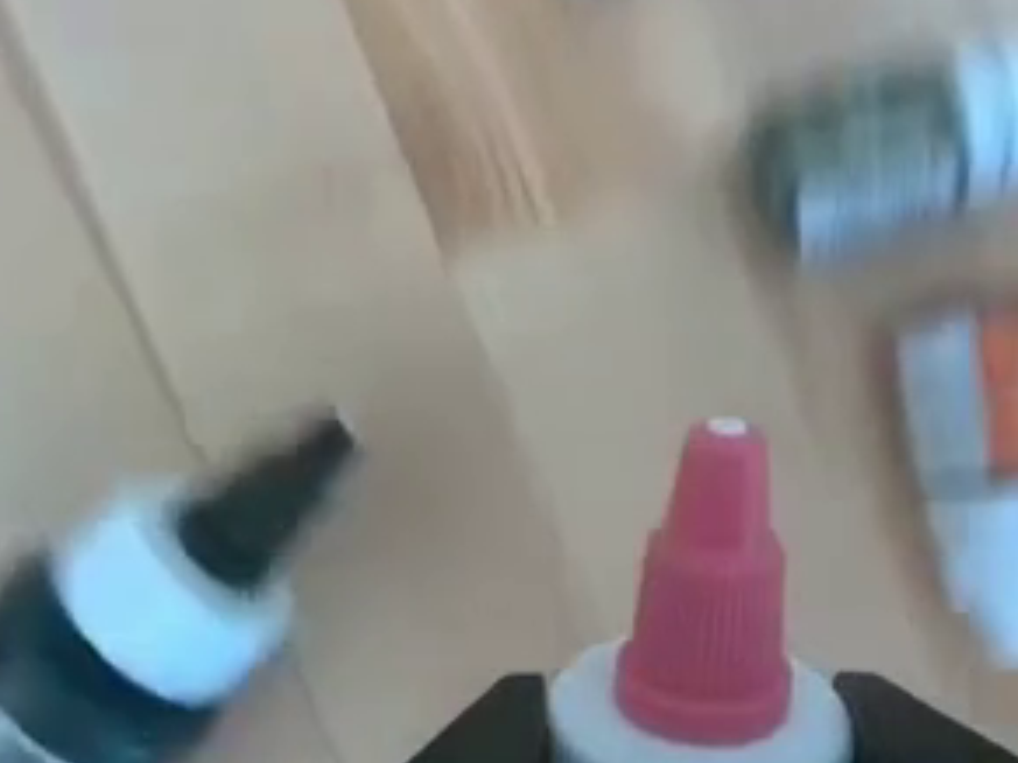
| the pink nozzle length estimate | 0.025 m |
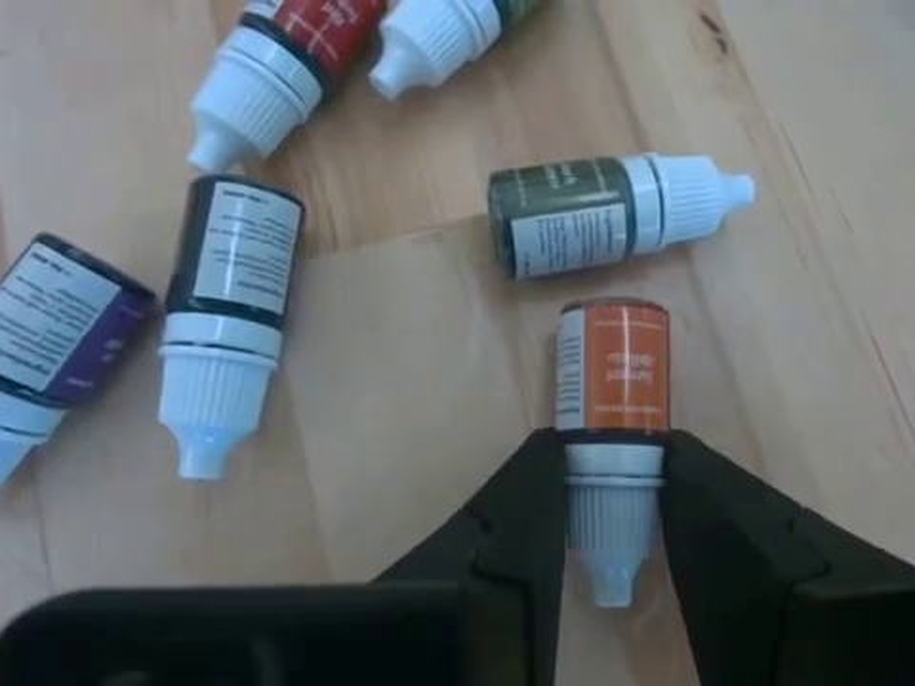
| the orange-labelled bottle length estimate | 0.049 m |
